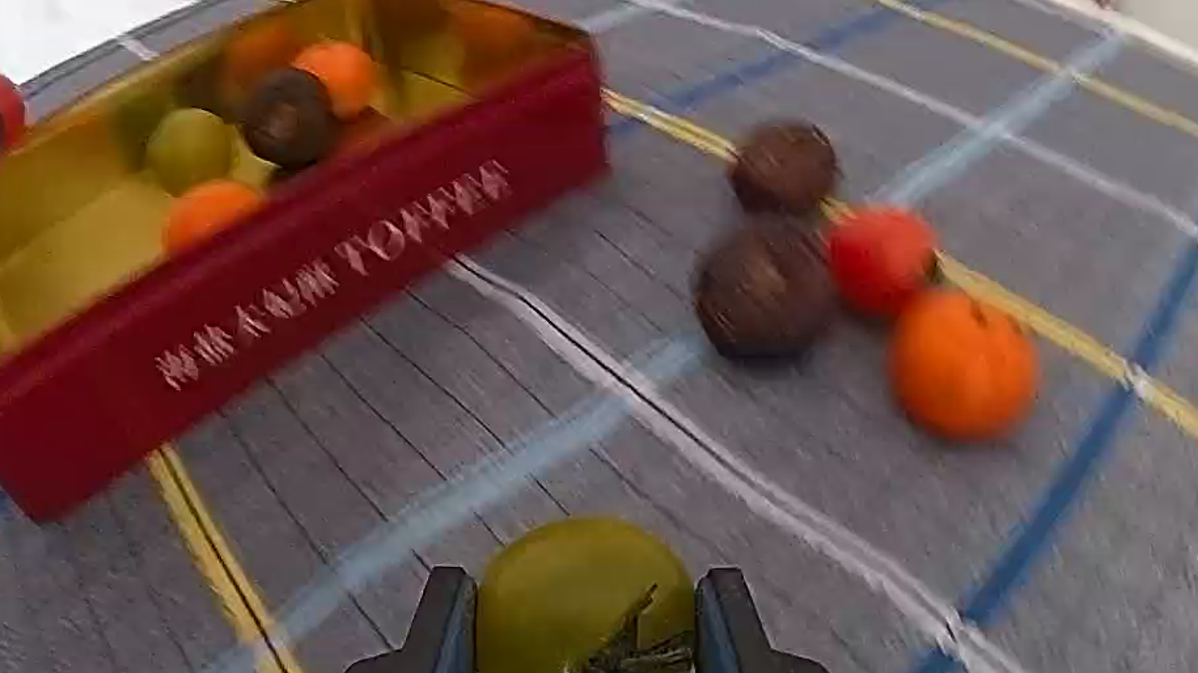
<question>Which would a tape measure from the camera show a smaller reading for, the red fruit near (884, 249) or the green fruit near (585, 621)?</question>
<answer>the green fruit</answer>
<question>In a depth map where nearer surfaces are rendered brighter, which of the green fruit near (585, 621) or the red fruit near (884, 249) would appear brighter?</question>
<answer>the green fruit</answer>
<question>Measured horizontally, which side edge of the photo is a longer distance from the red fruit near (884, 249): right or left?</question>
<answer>left</answer>
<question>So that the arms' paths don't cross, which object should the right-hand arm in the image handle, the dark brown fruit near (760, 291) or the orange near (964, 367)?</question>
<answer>the orange</answer>
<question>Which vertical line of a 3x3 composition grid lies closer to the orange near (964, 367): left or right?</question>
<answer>right</answer>
